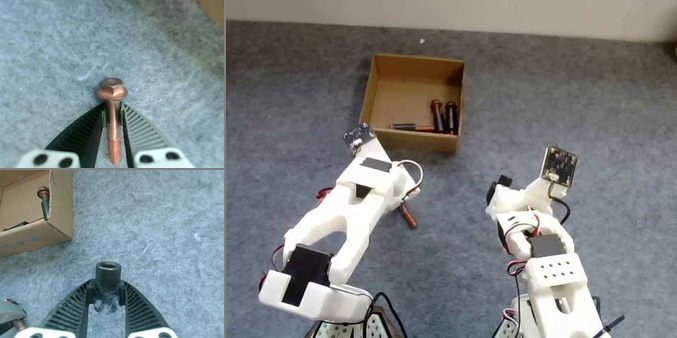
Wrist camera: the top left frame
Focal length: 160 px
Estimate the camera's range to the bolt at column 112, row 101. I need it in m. 0.108 metres
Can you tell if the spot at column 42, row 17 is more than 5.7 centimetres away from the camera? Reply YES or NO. YES
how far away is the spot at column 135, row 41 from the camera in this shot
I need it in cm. 10.4 centimetres
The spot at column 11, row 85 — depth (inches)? 4.2 inches
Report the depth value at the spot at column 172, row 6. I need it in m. 0.099 metres
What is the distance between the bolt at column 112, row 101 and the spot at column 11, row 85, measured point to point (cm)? 7.0 centimetres
